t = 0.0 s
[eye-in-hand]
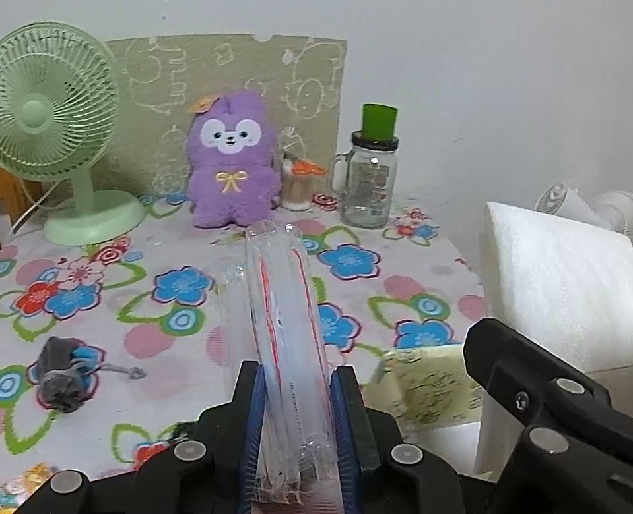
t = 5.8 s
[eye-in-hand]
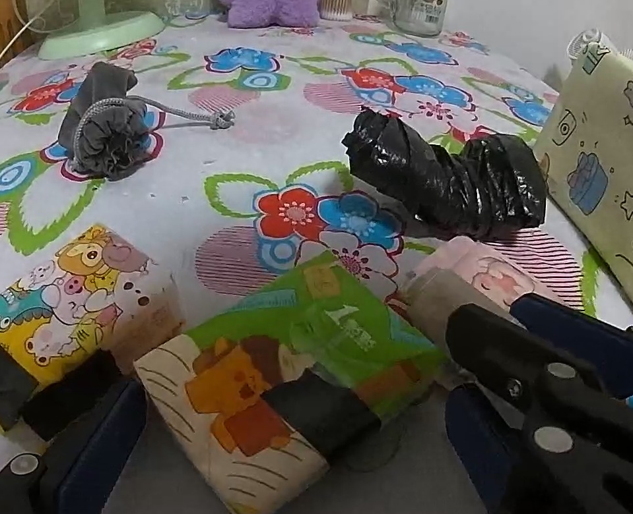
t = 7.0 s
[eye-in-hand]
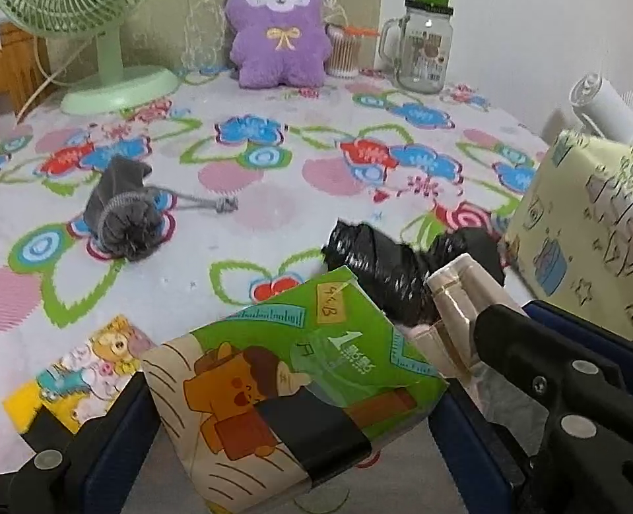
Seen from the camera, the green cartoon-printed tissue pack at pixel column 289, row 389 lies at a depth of 10.2 cm.
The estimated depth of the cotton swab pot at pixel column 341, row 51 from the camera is 55.9 cm.
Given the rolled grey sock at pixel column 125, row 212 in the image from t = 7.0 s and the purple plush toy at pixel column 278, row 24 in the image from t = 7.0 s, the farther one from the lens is the purple plush toy.
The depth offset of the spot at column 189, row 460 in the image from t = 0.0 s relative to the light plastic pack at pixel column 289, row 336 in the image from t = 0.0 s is -6.5 cm.
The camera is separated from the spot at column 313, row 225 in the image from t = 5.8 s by 18.1 cm.
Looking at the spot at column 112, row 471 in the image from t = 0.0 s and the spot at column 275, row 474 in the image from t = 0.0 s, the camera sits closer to the spot at column 275, row 474 in the image from t = 0.0 s.
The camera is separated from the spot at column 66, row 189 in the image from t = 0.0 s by 65.3 cm.
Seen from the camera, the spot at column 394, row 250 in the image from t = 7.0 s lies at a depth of 20.8 cm.
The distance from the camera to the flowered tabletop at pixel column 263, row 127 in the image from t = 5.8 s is 24.5 cm.
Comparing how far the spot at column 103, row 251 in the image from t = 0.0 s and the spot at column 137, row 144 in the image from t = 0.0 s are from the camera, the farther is the spot at column 137, row 144 in the image from t = 0.0 s.
